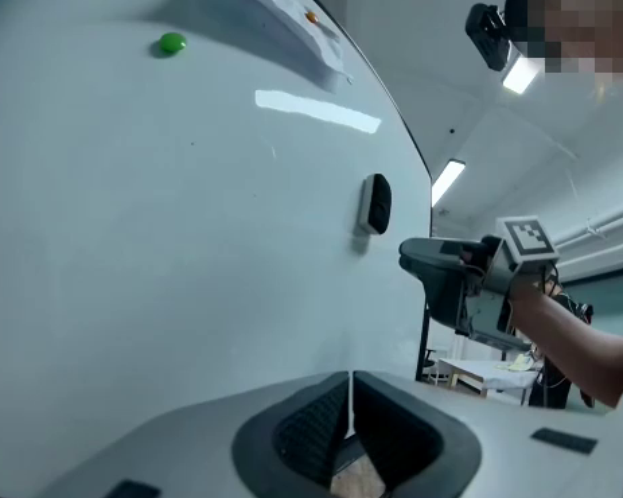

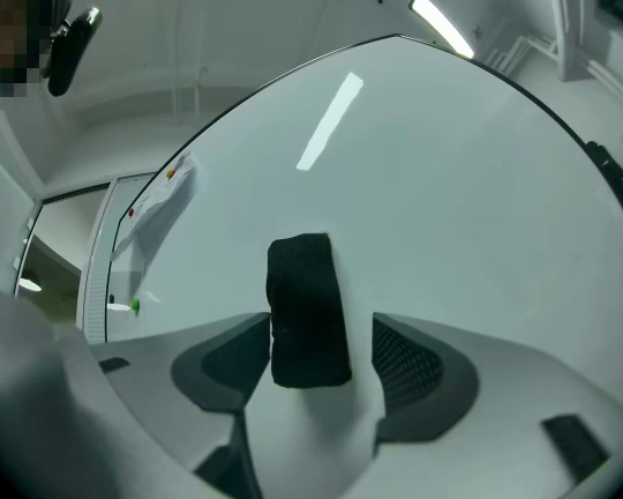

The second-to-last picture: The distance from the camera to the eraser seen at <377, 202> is 14 in.
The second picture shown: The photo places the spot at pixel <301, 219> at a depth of 7 in.
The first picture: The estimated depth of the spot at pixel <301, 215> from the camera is 11 in.
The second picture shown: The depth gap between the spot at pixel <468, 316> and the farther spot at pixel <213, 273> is 4 in.
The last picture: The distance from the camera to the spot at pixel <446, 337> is 2 in.
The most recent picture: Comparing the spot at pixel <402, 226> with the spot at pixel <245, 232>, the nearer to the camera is the spot at pixel <402, 226>.
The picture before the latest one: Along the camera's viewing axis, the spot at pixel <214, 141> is 8 in out.
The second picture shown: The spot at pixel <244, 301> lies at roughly 7 in from the camera.
